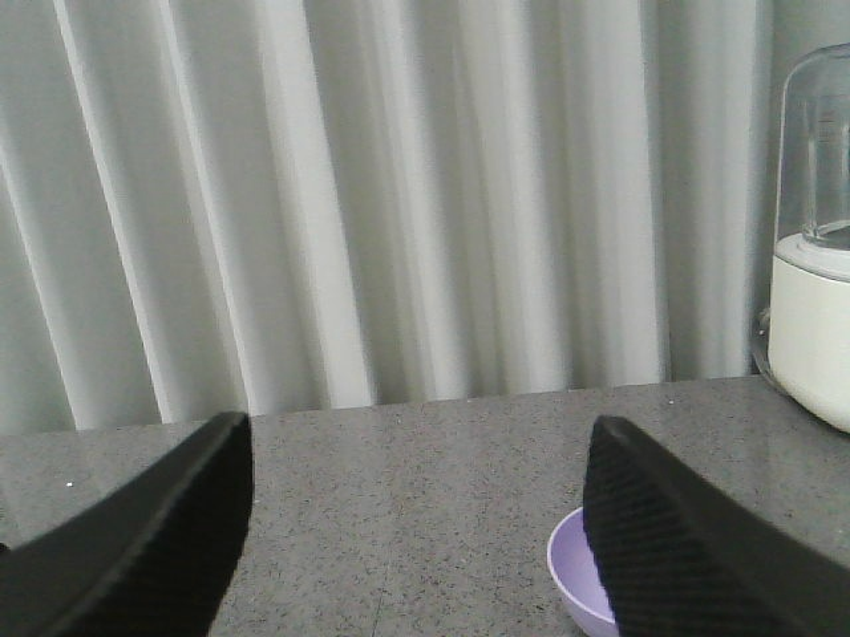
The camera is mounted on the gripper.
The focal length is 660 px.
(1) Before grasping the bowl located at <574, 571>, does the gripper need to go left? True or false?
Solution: False.
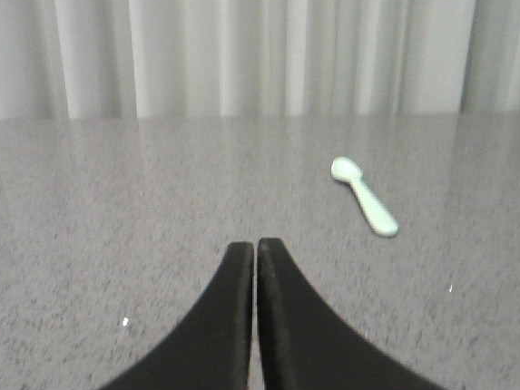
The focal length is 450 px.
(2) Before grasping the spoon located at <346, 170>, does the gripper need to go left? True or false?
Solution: False.
